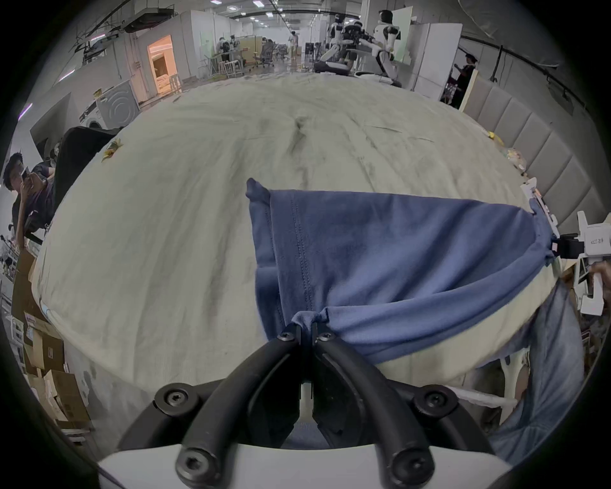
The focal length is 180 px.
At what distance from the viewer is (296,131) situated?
24.2 cm

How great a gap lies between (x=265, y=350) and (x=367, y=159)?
9.34 inches

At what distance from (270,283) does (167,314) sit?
96 mm

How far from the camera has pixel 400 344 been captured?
115mm

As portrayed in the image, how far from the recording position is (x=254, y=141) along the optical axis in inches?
8.98

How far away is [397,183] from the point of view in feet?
0.640

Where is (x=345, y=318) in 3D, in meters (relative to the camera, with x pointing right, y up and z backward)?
(0.026, -0.049, -0.113)

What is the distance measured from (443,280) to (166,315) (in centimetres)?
24.2

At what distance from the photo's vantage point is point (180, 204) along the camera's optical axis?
17.0 cm

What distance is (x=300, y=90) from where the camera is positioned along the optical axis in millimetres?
391

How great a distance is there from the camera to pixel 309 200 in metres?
0.163

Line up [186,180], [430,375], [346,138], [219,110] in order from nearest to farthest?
[430,375] < [186,180] < [346,138] < [219,110]

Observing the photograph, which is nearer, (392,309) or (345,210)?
(392,309)

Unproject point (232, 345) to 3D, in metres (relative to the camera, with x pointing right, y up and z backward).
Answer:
(-0.054, -0.074, -0.114)

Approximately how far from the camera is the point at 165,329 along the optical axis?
0.366ft

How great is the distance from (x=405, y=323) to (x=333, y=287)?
0.062m

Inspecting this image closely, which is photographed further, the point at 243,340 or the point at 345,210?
the point at 345,210

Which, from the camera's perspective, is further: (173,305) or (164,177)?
(164,177)

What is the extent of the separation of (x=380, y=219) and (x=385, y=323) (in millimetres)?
94

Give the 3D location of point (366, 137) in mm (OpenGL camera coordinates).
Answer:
(98, 174, -249)

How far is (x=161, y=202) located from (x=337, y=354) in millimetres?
238

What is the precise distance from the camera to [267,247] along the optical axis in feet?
0.484

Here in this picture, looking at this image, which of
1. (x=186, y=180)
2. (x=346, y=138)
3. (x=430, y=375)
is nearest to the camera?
(x=430, y=375)
